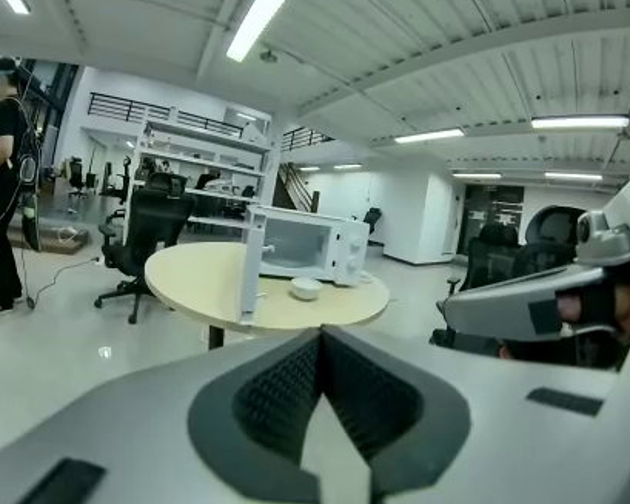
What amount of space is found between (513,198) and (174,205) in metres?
6.79

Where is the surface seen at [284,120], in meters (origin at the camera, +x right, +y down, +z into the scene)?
(-0.586, -2.411, 3.851)

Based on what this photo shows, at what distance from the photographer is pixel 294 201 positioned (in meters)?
5.96

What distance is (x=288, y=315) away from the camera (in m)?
0.62

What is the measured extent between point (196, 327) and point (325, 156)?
4.86 meters

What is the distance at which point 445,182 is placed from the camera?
5.21 meters

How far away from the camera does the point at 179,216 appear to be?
1.61 m

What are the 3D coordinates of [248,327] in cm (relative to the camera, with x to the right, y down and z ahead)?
(-15.4, 18.0, 53.7)

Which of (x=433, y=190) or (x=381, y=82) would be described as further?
(x=433, y=190)

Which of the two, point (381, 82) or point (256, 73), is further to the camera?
point (256, 73)

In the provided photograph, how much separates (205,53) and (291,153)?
11.857 feet

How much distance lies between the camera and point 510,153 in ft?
12.60

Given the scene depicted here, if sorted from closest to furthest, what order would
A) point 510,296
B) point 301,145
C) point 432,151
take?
point 510,296 < point 432,151 < point 301,145

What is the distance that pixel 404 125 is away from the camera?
3.89m

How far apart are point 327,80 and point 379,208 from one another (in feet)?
11.72

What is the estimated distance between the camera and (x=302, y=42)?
201.9cm

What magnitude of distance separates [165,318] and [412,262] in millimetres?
5190

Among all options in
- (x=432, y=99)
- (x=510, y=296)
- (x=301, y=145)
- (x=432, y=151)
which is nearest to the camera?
(x=510, y=296)

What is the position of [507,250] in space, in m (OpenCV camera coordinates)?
(1.721, 0.046, 1.750)

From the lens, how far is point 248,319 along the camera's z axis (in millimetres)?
511

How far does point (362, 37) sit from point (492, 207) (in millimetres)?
5348

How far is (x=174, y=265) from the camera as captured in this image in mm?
786

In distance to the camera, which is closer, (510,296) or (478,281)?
(510,296)
